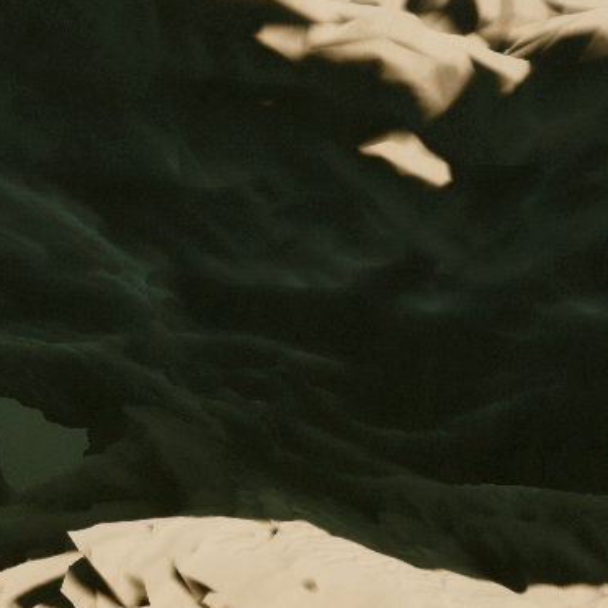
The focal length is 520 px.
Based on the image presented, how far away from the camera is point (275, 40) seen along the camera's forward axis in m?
6.00

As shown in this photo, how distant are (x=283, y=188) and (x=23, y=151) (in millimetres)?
4180

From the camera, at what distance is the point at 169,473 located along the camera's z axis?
12202 millimetres

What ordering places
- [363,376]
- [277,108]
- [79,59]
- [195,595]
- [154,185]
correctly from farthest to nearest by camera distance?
[363,376]
[154,185]
[195,595]
[79,59]
[277,108]

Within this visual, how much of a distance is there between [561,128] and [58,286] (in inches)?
426

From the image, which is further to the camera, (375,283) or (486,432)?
(486,432)

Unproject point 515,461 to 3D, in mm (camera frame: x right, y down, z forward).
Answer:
(4665, 3401, 11354)

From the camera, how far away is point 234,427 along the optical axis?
13945 mm

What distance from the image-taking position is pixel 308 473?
14218 millimetres

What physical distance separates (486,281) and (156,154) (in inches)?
233

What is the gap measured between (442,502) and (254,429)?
5093 millimetres

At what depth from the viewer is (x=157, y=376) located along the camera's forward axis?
15789 millimetres

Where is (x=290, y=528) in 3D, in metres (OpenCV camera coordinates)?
(-0.16, 3.63, 9.05)

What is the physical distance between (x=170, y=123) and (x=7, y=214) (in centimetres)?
490

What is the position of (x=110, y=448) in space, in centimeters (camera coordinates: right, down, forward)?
(-467, 347, 1392)

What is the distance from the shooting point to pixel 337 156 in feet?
22.4

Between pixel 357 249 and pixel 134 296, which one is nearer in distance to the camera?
pixel 357 249

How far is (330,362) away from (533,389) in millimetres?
4217

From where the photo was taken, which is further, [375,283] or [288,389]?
[288,389]

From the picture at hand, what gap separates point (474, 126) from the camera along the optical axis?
6.75 meters

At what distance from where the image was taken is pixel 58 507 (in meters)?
12.1

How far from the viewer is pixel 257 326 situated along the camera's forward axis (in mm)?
9783

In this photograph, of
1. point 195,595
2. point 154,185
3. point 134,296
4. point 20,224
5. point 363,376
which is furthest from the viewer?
point 134,296
